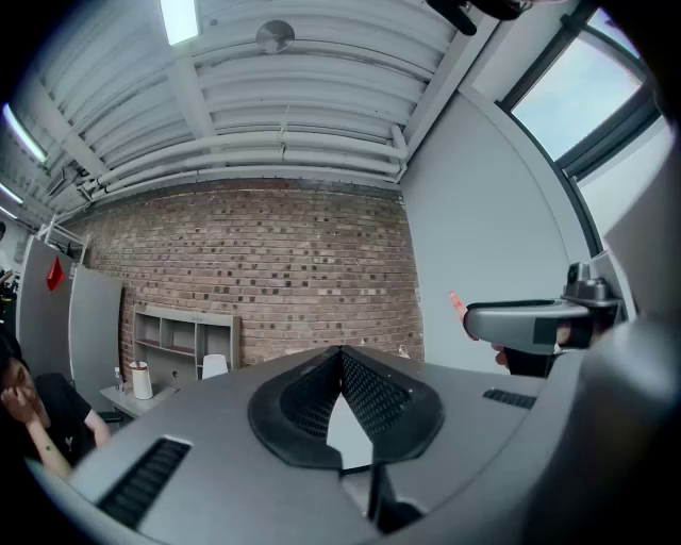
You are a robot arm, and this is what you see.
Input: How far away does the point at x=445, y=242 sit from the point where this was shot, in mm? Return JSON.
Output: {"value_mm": 1045}
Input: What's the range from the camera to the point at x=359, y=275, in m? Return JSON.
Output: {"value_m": 1.203}
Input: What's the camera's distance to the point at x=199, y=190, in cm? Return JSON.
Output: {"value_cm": 110.7}
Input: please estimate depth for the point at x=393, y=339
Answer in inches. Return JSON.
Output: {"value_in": 44.5}
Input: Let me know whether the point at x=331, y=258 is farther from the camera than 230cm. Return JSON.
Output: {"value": false}
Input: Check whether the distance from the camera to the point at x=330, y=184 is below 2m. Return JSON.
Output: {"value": true}
